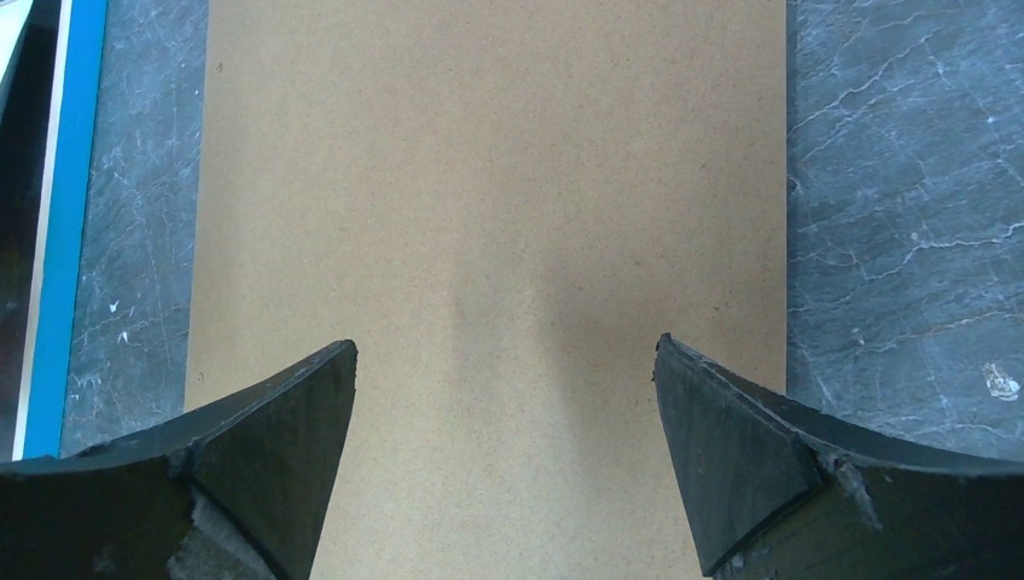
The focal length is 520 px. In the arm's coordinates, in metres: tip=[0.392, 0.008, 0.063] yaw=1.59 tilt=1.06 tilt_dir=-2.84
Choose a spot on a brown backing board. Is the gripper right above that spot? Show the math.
Brown backing board: at (492, 187)
Going straight down, the gripper lands at: (568, 349)
Offset right in the image ≈ -0.032 m
Offset up in the image ≈ 0.067 m
Image right, in the arm's axes = (cos(yaw), sin(yaw)) = (cos(1.59), sin(1.59)) = (-0.019, 1.000)
Image up, in the arm's axes = (-sin(yaw), cos(yaw)) = (-1.000, -0.019)
Move = offset right * image right + offset up * image up = -0.032 * (-0.019, 1.000) + 0.067 * (-1.000, -0.019) = (-0.066, -0.033) m
Goal = tip + move = (0.392, 0.008) + (-0.066, -0.033) = (0.326, -0.025) m
Distance to move = sqrt((-0.066)^2 + (-0.033)^2) = 0.074 m
Lined up (within 0.02 m)? 0.074 >= 0.02, so no
